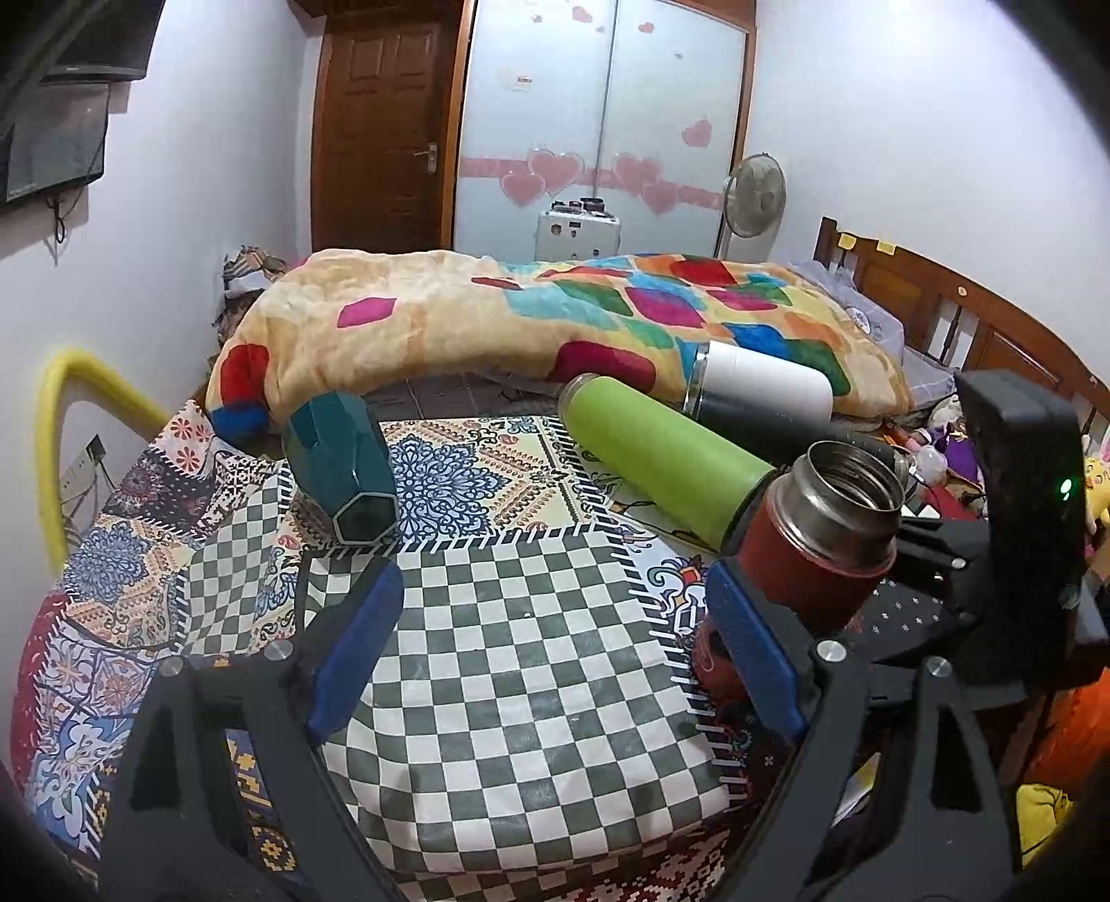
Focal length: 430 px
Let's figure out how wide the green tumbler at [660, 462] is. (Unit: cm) Approximately 6.0 centimeters.
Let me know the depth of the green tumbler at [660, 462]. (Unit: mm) Estimated at 269 millimeters.
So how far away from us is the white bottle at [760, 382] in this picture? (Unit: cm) I'd say 34.1 centimeters.
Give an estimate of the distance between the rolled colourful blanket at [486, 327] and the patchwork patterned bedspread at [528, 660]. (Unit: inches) About 17.9 inches apart.
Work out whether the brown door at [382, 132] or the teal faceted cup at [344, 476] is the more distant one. Looks like the brown door.
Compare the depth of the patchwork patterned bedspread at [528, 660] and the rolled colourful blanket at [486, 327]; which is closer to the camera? The patchwork patterned bedspread is nearer the lens.
